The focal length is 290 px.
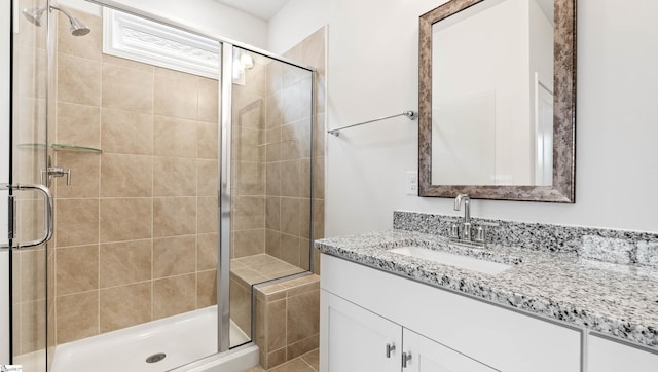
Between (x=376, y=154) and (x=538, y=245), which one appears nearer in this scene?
(x=538, y=245)

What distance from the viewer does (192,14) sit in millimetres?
2246

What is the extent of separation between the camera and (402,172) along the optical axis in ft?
4.85

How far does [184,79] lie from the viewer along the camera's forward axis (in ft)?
7.16

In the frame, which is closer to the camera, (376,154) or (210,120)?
(376,154)

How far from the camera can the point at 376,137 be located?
1.62 metres

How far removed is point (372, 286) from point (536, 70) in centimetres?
96

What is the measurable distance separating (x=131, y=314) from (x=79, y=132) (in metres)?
1.25

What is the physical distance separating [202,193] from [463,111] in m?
1.90

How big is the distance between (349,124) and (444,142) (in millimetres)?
658

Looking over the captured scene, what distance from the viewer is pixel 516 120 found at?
1.09 metres

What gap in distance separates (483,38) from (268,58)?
1.25 meters

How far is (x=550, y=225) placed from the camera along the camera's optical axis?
3.25ft

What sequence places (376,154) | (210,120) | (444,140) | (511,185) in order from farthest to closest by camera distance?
(210,120) → (376,154) → (444,140) → (511,185)

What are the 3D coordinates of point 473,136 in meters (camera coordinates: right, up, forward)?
(0.61, 0.21, 1.22)

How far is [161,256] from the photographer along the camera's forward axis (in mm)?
2105

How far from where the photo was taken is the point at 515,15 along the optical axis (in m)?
1.10

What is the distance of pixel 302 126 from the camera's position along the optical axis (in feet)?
6.67

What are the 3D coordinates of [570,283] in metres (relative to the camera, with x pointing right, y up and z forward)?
(0.57, -0.23, 0.69)

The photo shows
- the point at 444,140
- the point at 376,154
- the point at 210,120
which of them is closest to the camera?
the point at 444,140

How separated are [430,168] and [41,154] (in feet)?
5.40

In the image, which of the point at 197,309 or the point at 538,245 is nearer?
the point at 538,245

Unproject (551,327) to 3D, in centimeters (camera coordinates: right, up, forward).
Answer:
(45, -29, 58)
